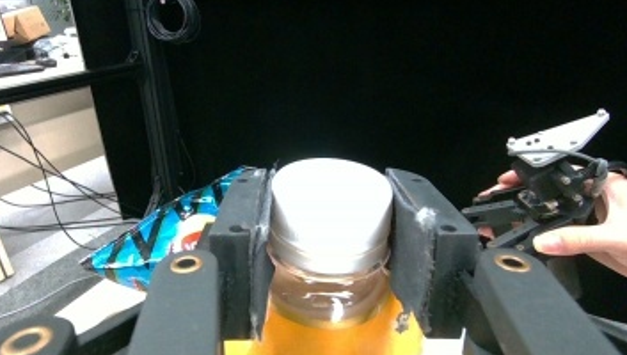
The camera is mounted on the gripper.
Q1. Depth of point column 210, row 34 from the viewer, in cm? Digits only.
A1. 124.2

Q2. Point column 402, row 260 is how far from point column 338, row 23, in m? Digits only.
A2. 1.100

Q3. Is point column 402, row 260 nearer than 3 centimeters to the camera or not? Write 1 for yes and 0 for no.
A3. 0

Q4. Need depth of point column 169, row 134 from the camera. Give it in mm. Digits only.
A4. 1417

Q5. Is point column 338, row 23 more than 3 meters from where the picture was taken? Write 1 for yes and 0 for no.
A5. 0

